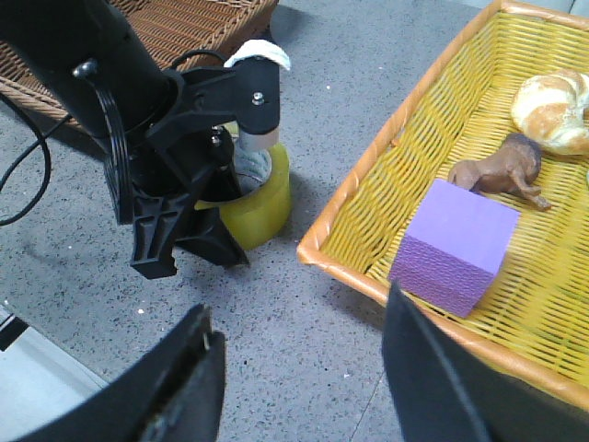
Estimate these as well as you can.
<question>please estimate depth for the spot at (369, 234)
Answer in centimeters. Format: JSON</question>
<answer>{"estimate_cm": 34.5}</answer>
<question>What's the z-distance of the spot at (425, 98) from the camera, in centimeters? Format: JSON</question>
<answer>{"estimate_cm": 41.3}</answer>
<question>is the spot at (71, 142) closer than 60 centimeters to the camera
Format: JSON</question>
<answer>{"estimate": true}</answer>
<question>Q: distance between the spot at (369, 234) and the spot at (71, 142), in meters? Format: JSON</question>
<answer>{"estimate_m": 0.326}</answer>
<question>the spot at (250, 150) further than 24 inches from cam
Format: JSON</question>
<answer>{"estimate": false}</answer>
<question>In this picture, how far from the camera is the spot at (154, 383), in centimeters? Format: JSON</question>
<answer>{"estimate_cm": 7.7}</answer>
